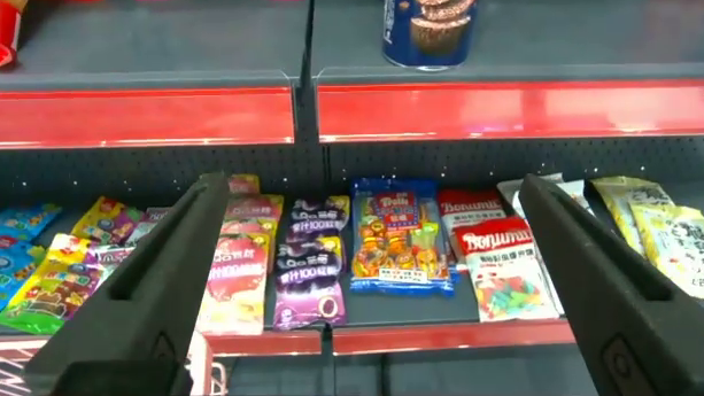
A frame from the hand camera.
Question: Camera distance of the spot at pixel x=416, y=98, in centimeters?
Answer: 25.4 centimeters

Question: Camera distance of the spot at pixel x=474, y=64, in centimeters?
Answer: 26.1 centimeters

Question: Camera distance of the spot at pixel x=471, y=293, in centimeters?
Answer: 59.7 centimeters

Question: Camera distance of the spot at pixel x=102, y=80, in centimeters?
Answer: 25.4 centimeters

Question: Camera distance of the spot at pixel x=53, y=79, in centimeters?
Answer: 25.7 centimeters

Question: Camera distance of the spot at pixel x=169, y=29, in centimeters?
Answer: 32.4 centimeters

